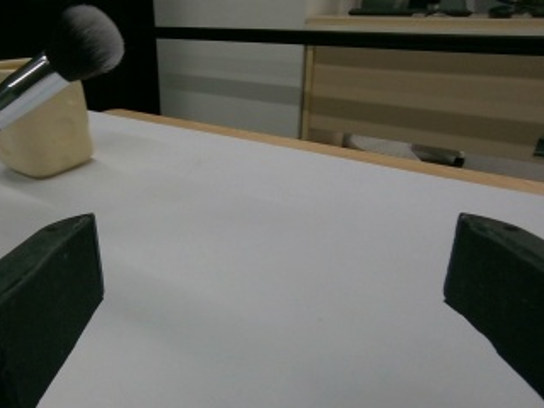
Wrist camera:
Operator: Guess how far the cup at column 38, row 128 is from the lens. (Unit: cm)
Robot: 34.3 cm
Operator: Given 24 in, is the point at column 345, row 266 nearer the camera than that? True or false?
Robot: true
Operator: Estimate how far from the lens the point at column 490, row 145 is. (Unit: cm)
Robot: 130.8 cm
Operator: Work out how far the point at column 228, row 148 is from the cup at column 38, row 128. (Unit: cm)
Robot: 21.1 cm
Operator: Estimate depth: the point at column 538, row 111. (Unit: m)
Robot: 1.202 m
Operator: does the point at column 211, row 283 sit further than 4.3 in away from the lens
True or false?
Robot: true
